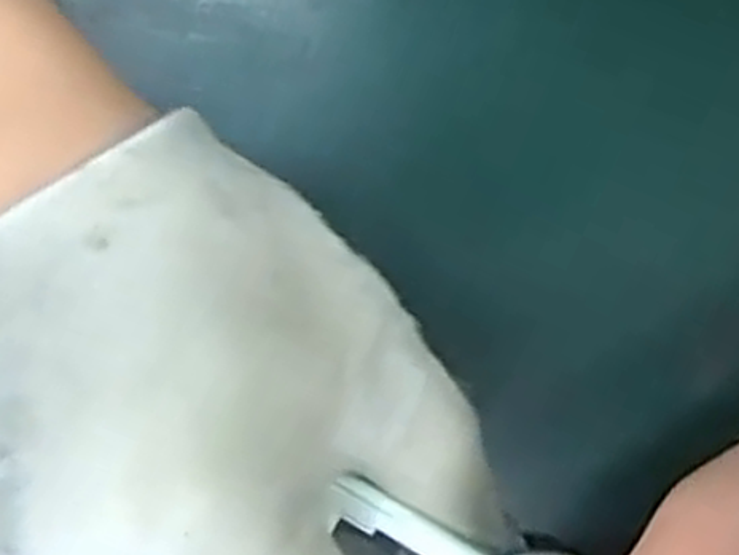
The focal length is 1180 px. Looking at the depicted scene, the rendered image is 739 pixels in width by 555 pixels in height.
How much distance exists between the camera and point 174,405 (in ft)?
0.63

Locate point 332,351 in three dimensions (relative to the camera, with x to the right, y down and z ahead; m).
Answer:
(-0.006, 0.013, 0.211)

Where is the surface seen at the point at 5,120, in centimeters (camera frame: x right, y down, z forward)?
(-6.4, -2.8, 20.8)

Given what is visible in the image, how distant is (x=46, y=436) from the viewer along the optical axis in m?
0.20

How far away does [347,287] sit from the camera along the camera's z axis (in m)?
0.22

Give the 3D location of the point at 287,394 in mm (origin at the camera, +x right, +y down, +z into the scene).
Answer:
(-14, 20, 201)

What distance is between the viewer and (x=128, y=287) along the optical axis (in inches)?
7.80

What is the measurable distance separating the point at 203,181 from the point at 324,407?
45 millimetres

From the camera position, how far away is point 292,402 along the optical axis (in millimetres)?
201

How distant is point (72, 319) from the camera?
0.647ft

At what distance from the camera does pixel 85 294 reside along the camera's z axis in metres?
0.20

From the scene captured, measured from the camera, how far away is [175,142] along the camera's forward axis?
0.21m

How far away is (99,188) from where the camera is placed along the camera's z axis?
202mm
